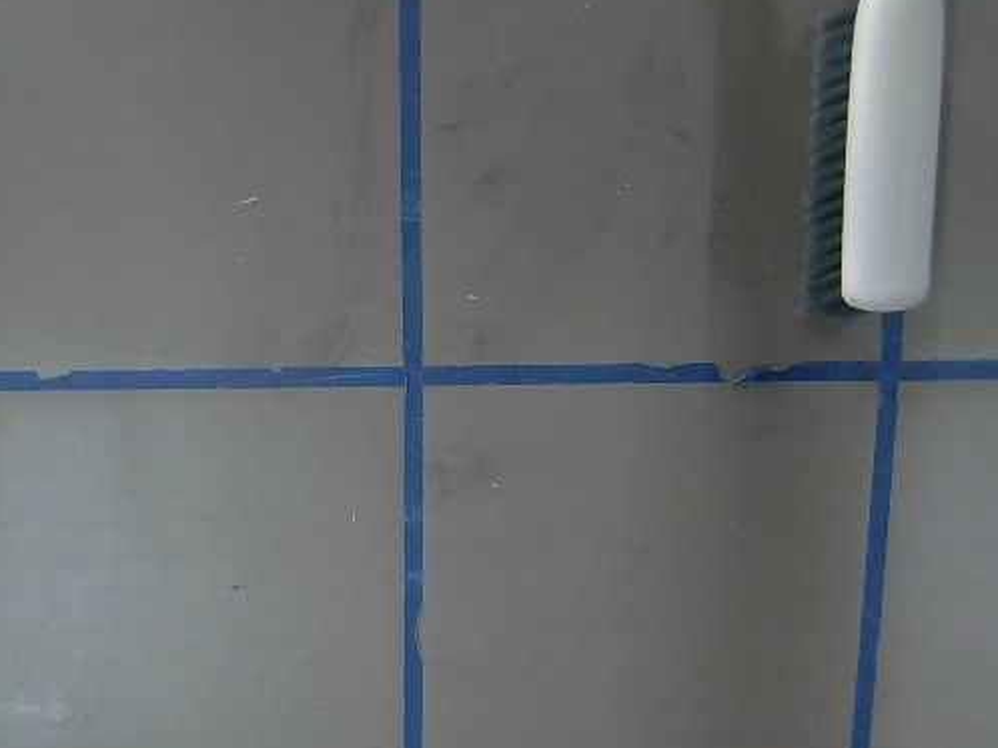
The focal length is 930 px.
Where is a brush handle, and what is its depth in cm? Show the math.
Pixel: (894, 77)
Edge pixels: (846, 140), (936, 145)
Span in the image = √((936 - 846)² + (145 - 140)²) = 90 px
Physical span ≈ 3.7 cm
Depth = focal length · physical span / span in the image = 930 · 3.7 / 90 = 38.2 cm
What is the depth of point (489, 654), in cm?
48.9
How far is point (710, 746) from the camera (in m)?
0.494
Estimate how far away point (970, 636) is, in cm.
48.2
